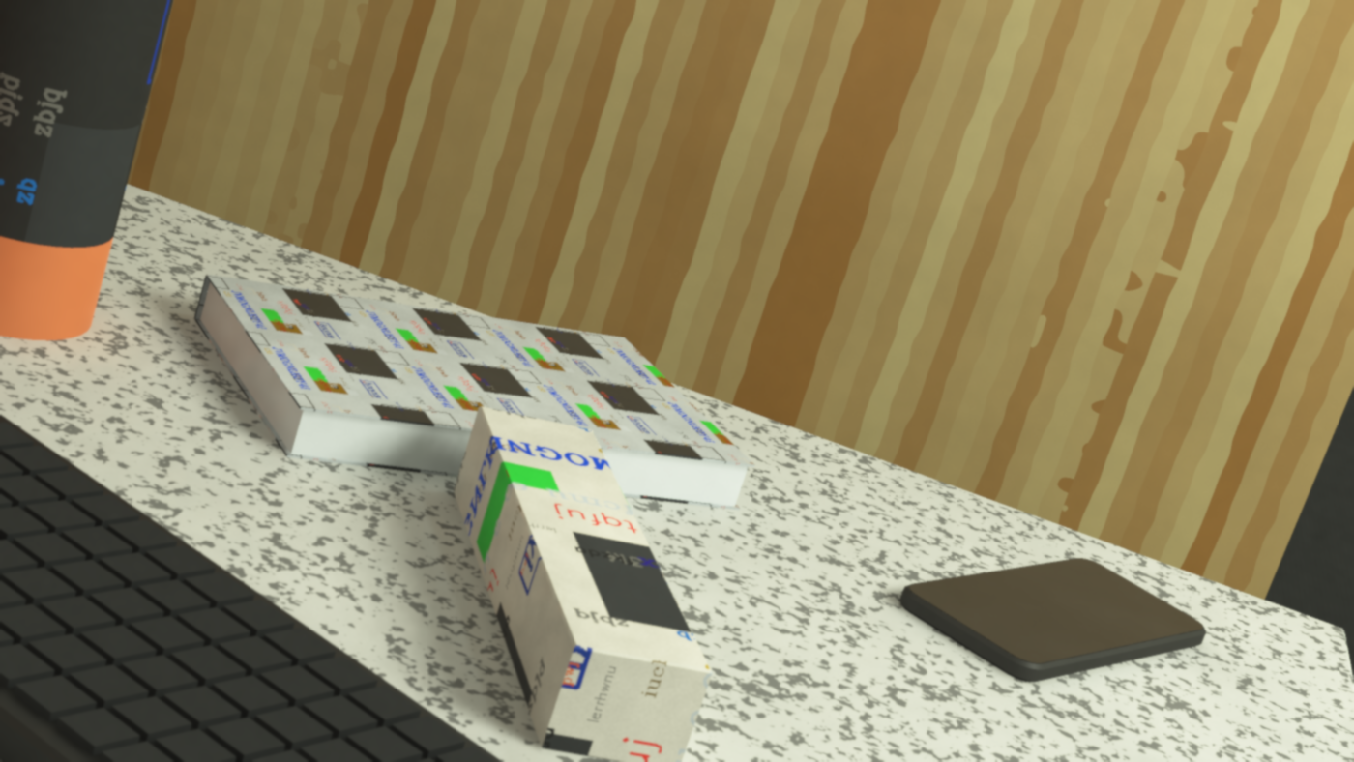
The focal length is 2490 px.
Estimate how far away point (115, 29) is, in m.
0.950
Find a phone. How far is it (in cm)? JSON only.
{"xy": [1051, 618], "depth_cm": 102.3}
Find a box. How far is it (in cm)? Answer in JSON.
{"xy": [578, 593], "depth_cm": 81.9}
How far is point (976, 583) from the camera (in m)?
1.035
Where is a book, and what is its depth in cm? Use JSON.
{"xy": [439, 380], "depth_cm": 102.5}
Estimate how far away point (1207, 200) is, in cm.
145.1
